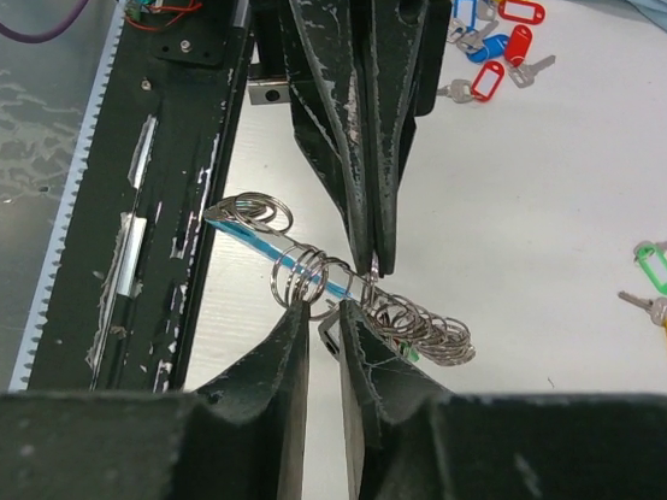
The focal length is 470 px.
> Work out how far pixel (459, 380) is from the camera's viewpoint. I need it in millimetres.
around 396 millimetres
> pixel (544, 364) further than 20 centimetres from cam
yes
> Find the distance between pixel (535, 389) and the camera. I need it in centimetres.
around 40 centimetres
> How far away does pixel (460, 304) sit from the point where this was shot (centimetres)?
around 41 centimetres
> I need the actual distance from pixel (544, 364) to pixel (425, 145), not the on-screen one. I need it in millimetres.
around 223 millimetres
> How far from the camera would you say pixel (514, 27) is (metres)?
around 0.48 metres
